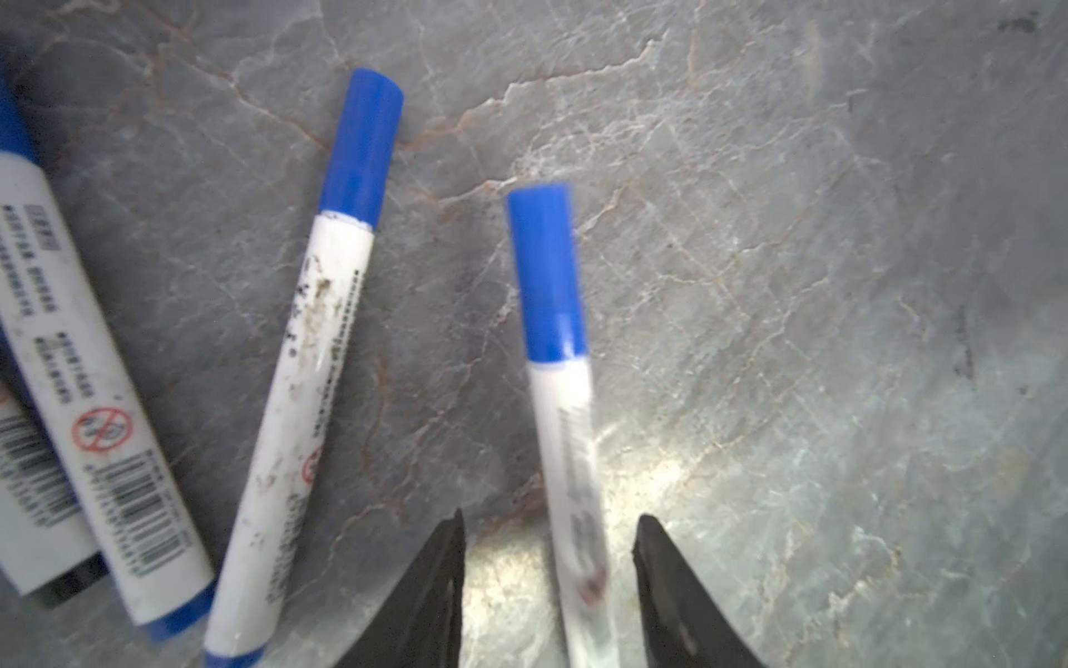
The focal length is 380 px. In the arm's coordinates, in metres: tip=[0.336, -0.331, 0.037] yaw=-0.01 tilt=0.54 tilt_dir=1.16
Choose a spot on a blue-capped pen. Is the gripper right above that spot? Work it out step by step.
Blue-capped pen: at (568, 427)
Where the gripper would land: (521, 510)
Offset right in the image ≈ 0.007 m
Offset up in the image ≈ 0.028 m
Image right, in the arm's axes = (cos(yaw), sin(yaw)) = (cos(-0.01), sin(-0.01)) = (1.000, -0.010)
Image up, in the arm's axes = (-sin(yaw), cos(yaw)) = (0.010, 1.000)
Move = offset right × image right + offset up × image up = 0.007 × (1.000, -0.010) + 0.028 × (0.010, 1.000) = (0.007, 0.028) m
New position = tip + move = (0.336, -0.331) + (0.007, 0.028) = (0.343, -0.303) m
Length of the move = √(0.007² + 0.028²) = 0.029 m
Lined up (within 0.02 m)? 0.029 ≥ 0.02, so no
